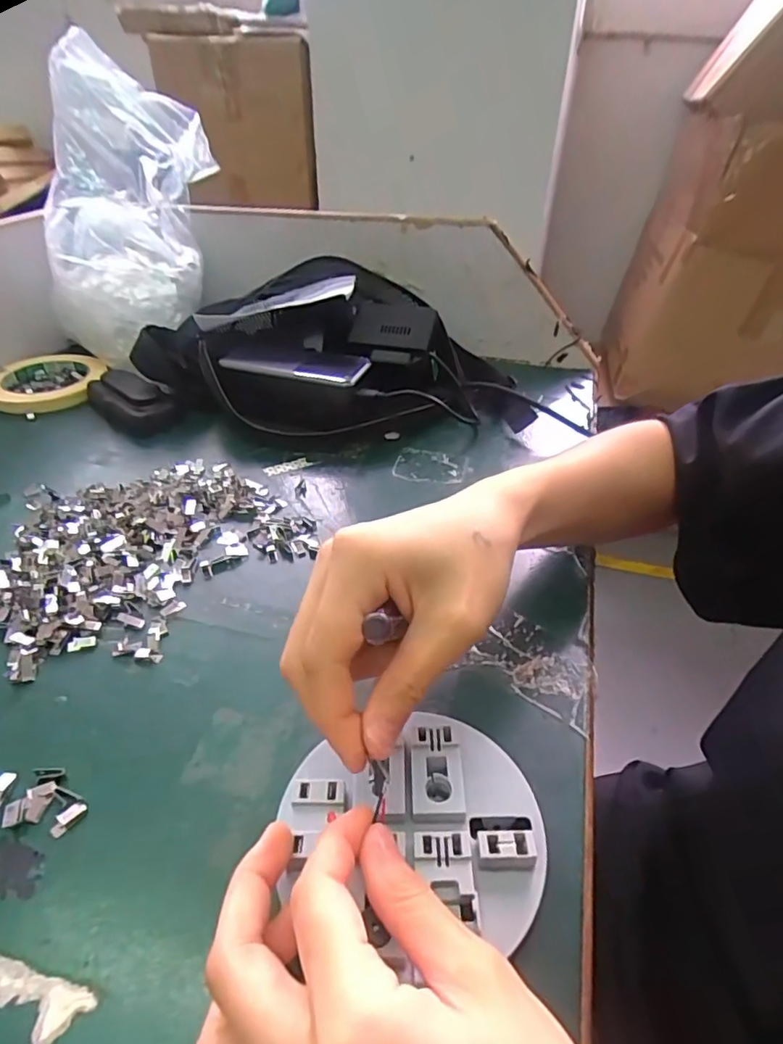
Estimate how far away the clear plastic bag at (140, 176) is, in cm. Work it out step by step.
Edges: (121, 67), (112, 367)
Real span ≈ 28.5 cm
Span in pixels = √((121 - 112)² + (367 - 67)²) = 300 px
Focal length ≈ 570 px
Depth = focal length × real span / span in pixels = 570 × 28.5 / 300 = 54.1 cm
